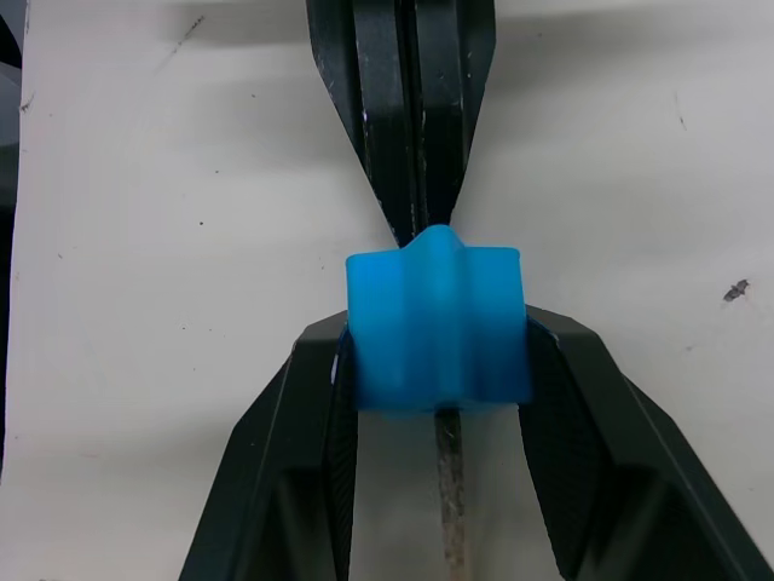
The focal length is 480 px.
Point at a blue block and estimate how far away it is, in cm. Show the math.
Pixel: (438, 324)
Endpoints: (430, 227), (444, 406)
Apparent size = √((444 - 430)² + (406 - 227)²) = 180 px
Real size ≈ 2.9 cm
Distance = focal length × real size / apparent size = 480 × 2.9 / 180 = 7.7 cm
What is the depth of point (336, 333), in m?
0.08
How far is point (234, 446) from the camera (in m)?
0.06
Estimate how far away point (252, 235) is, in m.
0.11
